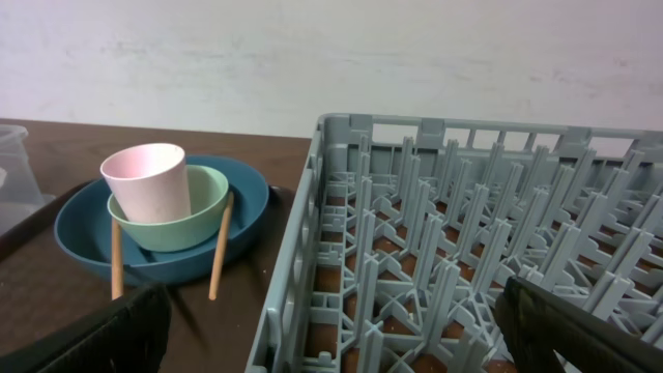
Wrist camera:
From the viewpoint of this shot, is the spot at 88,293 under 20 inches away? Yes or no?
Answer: yes
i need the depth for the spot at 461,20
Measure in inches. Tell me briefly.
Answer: Close to 20.4 inches.
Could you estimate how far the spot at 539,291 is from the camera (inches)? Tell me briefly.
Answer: Depth: 3.2 inches.
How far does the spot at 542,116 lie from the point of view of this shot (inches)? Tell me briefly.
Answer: Somewhere near 23.0 inches.
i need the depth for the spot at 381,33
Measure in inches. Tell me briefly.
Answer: Close to 21.0 inches.
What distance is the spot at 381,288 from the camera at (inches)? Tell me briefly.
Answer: The spot at 381,288 sits about 11.8 inches away.
